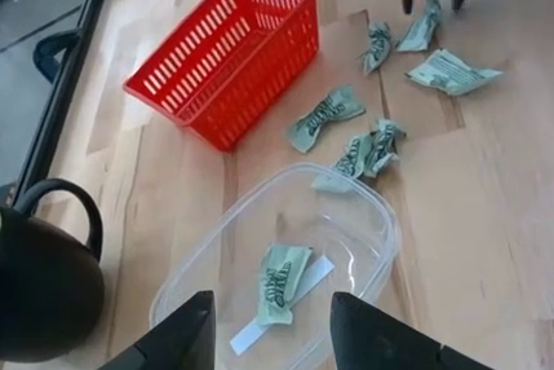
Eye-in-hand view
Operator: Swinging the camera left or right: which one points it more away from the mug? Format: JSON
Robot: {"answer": "right"}
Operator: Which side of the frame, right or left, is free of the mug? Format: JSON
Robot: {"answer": "right"}
